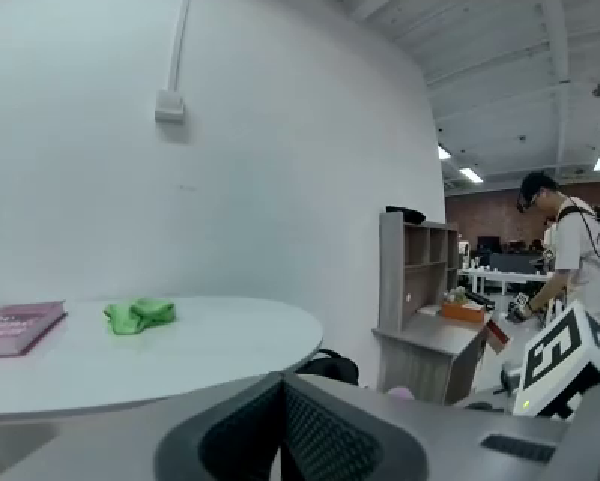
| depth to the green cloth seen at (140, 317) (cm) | 29.6 |
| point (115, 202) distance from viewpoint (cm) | 50.2 |
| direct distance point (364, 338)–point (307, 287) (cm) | 48.0 |
